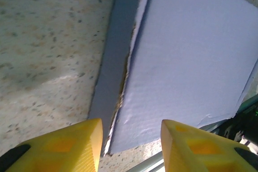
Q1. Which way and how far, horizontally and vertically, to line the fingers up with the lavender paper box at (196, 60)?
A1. 5.3 cm to the right, then 1.1 cm up

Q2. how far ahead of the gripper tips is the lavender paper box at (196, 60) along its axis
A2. approximately 6.2 cm

